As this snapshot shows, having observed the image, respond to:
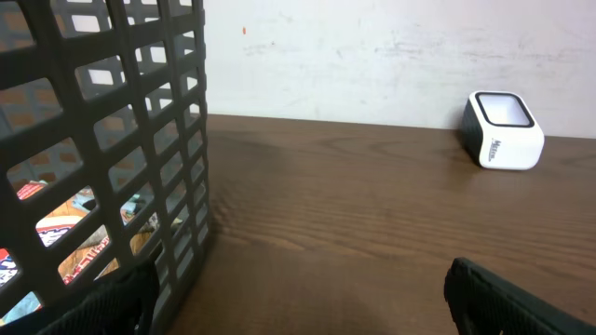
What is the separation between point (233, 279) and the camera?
0.28m

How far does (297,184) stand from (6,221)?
1.095 ft

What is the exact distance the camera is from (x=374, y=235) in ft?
1.11

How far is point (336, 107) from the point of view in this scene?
23.31 inches

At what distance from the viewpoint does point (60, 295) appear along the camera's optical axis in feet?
0.40

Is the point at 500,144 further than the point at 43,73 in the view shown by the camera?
Yes

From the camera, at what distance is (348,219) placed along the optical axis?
14.23 inches

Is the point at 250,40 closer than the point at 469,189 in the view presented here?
No

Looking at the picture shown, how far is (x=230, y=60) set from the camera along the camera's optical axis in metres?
0.57

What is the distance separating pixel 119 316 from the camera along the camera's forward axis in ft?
0.26

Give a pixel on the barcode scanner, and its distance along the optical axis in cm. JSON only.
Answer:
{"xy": [503, 132], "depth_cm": 43.8}

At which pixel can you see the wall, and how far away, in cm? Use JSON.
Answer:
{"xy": [354, 56], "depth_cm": 54.0}

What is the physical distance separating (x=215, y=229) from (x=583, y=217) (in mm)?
448

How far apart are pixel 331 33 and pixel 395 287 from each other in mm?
427

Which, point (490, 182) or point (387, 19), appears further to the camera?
point (387, 19)

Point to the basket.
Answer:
[112,140]

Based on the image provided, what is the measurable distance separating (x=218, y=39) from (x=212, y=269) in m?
0.43

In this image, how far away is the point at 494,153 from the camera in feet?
1.47

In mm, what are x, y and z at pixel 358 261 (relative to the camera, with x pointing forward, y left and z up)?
(307, -59, -94)

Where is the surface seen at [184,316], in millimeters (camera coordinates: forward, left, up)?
(250, 97, -124)
